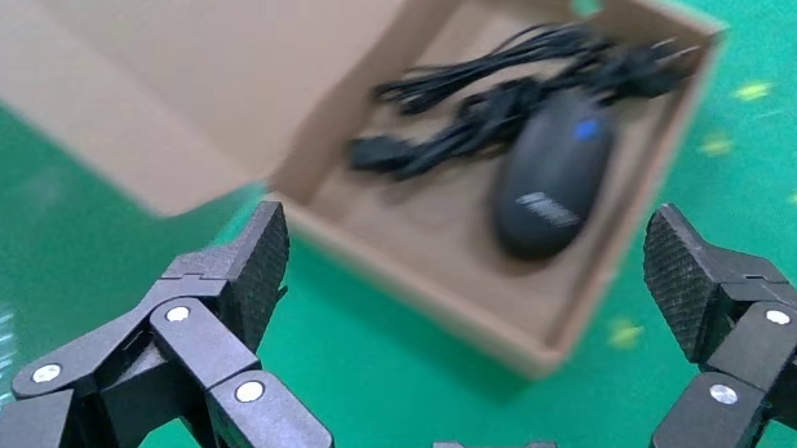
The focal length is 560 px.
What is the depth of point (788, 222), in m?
0.33
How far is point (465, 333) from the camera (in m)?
0.31
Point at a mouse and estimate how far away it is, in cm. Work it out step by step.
Position in the image: (547, 186)
Edges: (519, 257), (585, 93)
Apparent size = √((585 − 519)² + (257 − 93)²) = 177 px
Real size ≈ 9.9 cm
Depth = focal length × real size / apparent size = 560 × 9.9 / 177 = 31.3 cm
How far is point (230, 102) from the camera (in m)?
0.29
